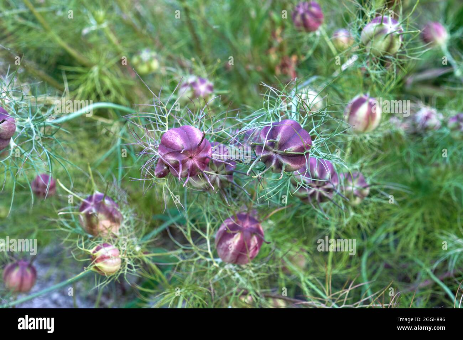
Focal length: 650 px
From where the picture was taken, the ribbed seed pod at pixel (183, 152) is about 0.300 meters away.
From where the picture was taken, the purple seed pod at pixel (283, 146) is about 0.303 meters away.
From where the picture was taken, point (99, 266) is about 0.357 meters away.
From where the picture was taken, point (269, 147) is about 0.304 meters away.
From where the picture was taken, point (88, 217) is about 0.370 meters away.
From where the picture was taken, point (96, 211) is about 0.369 meters away.
